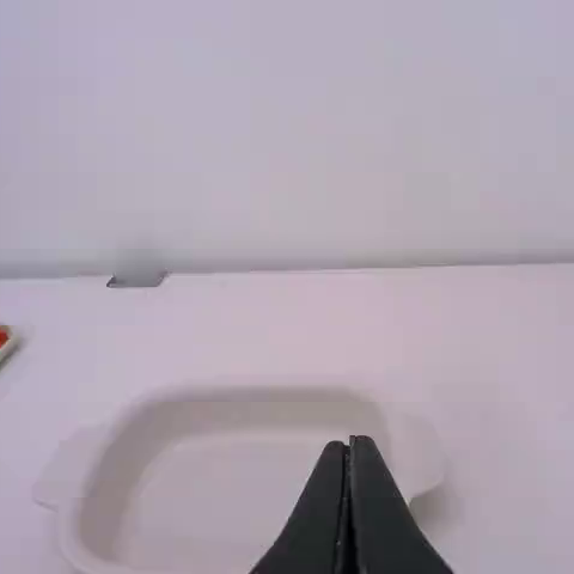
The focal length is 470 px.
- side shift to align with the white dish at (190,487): left by 10.6 cm
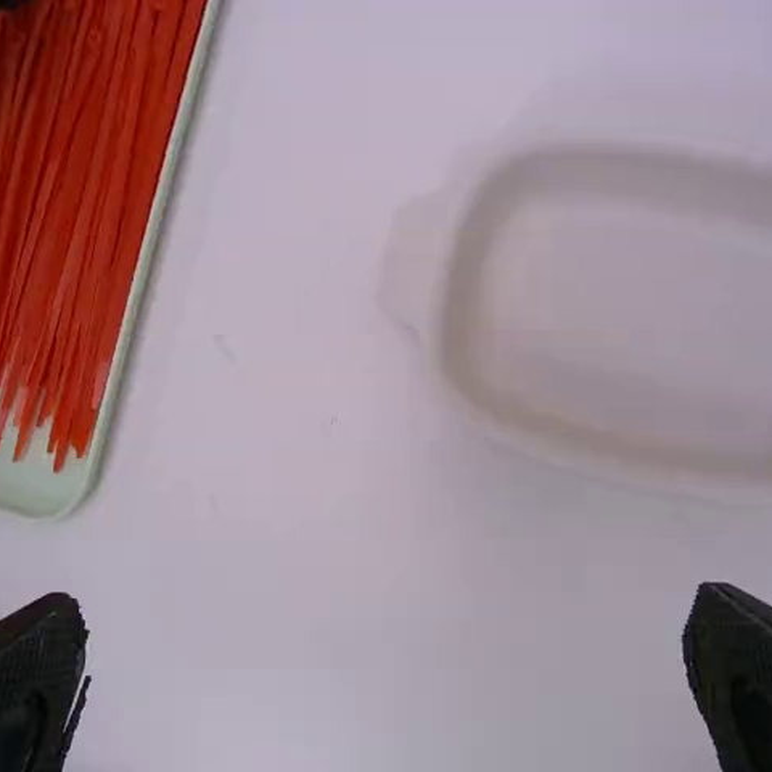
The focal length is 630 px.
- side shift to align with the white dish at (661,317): right by 13.1 cm
